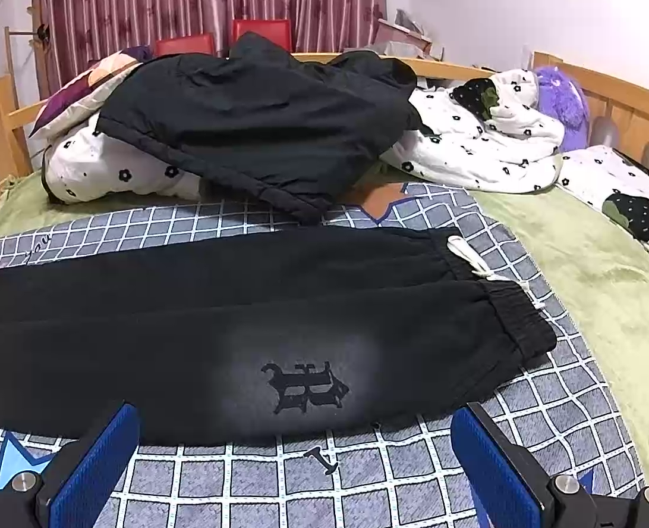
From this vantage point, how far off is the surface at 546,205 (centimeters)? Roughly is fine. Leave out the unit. 75
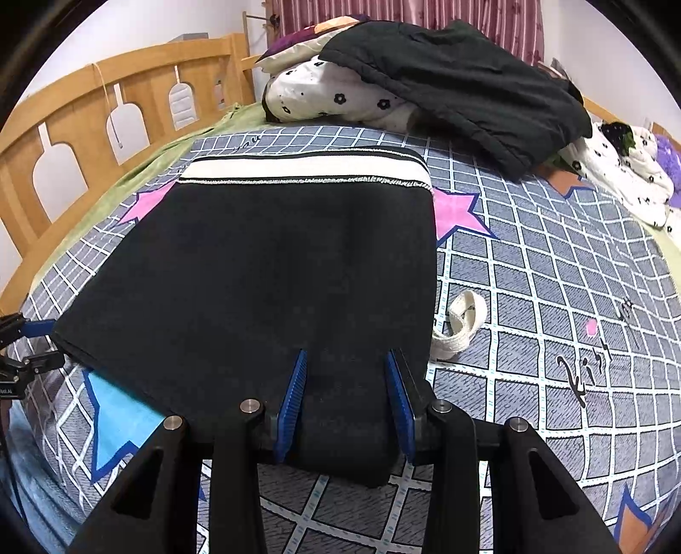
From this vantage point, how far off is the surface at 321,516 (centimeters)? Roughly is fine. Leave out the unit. 10
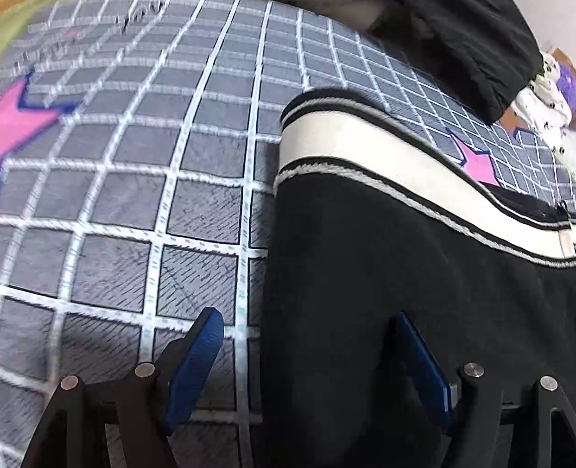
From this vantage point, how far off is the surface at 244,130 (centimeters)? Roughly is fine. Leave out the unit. 17
